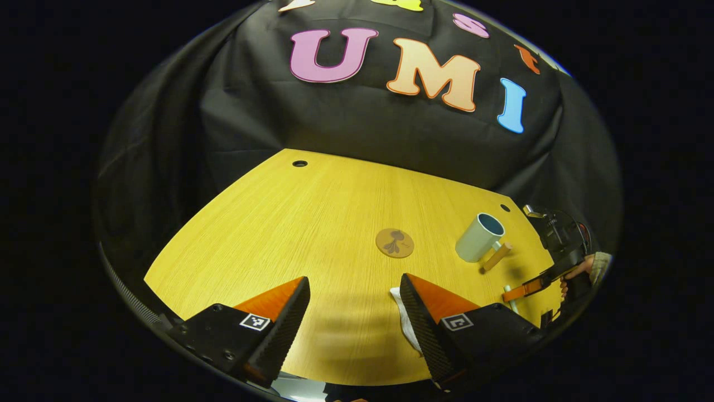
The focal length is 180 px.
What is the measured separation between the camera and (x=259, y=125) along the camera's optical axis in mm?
562

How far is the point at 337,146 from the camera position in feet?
2.163

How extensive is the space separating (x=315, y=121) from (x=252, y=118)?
0.260 meters

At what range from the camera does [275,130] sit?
1.991ft

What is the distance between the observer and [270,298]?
0.097 metres

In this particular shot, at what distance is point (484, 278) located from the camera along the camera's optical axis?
296mm

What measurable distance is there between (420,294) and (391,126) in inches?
24.69

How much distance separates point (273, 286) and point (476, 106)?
0.860 meters

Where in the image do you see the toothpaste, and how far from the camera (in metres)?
(403, 318), 0.223 metres

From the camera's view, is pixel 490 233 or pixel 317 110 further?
pixel 317 110

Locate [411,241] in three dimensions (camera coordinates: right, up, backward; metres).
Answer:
(0.123, -0.088, -0.382)

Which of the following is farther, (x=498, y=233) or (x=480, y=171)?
(x=480, y=171)

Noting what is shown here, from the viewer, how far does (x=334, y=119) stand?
0.582 metres

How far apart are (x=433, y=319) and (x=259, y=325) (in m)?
0.093

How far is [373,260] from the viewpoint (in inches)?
12.82

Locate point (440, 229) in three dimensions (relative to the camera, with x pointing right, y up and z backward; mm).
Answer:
(219, -66, -433)

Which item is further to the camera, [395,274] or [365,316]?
[395,274]

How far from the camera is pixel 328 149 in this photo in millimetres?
671
